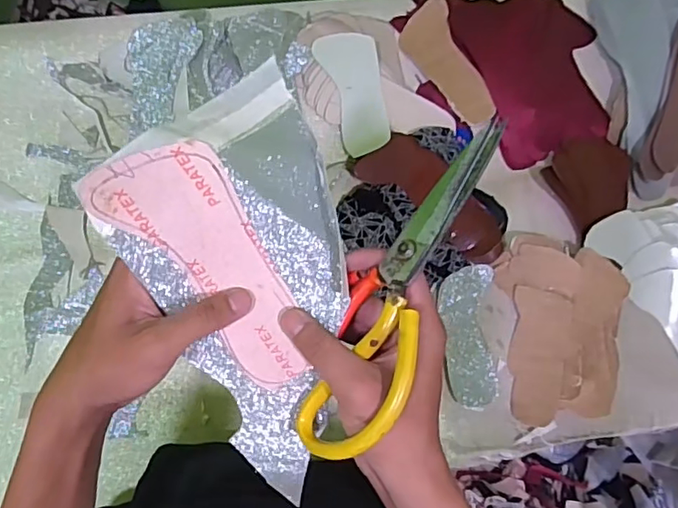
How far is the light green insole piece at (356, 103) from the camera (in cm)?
67.2
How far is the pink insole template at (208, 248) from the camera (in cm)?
31.7
